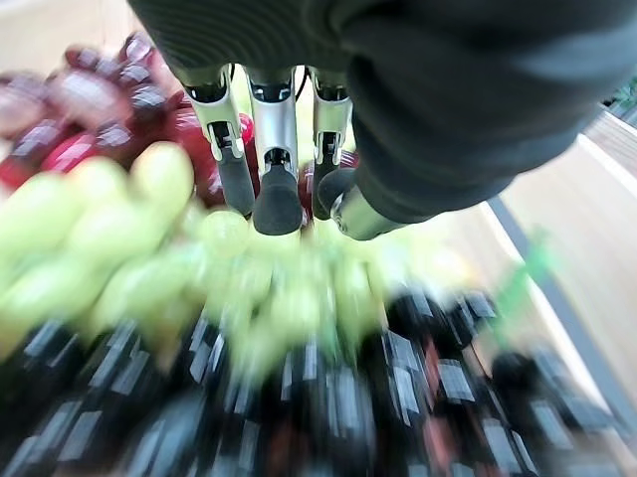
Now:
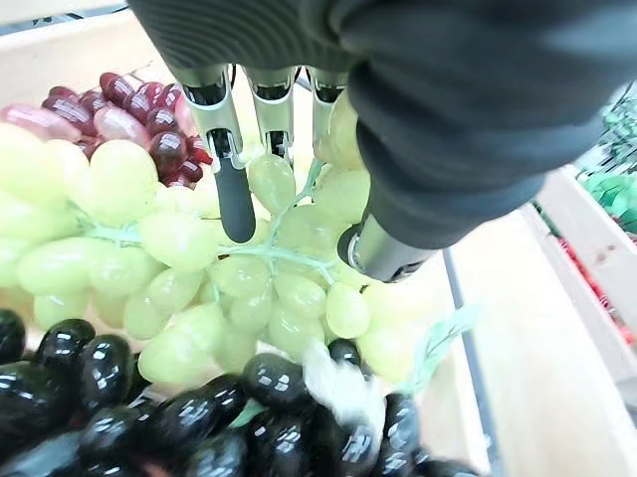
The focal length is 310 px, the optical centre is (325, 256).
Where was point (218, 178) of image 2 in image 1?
moved
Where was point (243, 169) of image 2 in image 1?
moved
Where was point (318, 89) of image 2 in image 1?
on the gripper
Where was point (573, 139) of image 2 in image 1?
on the gripper
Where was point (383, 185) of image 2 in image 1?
on the gripper
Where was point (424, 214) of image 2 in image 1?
on the gripper
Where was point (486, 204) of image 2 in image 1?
on the gripper
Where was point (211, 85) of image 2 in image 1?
on the gripper
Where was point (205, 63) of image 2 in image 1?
on the gripper
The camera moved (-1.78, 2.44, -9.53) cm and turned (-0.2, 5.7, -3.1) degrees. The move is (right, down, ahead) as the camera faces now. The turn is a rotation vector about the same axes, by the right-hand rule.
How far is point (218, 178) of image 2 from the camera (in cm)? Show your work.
Match in image 1: it moved, so can't triangulate
Depth by eye ≈ 12.2 cm
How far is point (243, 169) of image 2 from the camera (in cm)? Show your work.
Match in image 1: it moved, so can't triangulate
Depth by eye ≈ 12.5 cm
